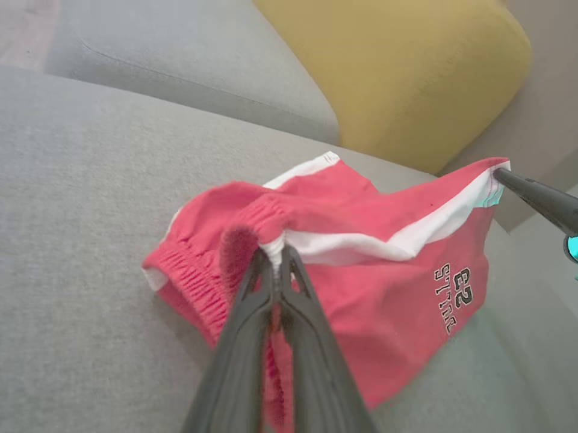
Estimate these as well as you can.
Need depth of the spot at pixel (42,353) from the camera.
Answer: Looks like 12.6 centimeters.
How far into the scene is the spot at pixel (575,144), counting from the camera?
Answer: Depth: 63.9 centimeters.
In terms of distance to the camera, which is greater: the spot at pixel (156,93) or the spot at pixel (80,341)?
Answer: the spot at pixel (156,93)
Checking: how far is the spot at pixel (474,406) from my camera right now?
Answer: Roughly 24.5 centimeters.
